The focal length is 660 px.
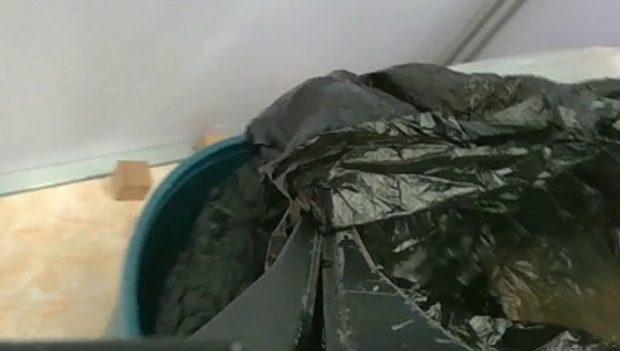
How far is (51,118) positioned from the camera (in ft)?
2.06

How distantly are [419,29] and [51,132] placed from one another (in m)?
0.47

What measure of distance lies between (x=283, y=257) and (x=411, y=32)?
0.76m

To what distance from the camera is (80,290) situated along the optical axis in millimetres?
603

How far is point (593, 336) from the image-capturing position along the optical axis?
0.23 meters

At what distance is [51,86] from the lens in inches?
23.17

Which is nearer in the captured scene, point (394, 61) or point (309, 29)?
point (309, 29)

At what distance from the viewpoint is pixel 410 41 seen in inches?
33.85

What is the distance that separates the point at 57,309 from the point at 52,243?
0.06 meters

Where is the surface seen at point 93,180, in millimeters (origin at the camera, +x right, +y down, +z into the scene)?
(-219, 5, 675)

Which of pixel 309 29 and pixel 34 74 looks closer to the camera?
pixel 34 74

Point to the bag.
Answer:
(523, 176)

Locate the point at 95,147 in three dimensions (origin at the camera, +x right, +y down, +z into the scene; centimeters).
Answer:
(-22.4, -3.0, 69.5)

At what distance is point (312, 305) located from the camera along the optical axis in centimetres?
9.5

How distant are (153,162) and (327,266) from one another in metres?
0.64

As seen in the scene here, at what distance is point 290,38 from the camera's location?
713 mm

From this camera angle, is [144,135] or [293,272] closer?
[293,272]

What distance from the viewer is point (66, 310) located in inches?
23.14
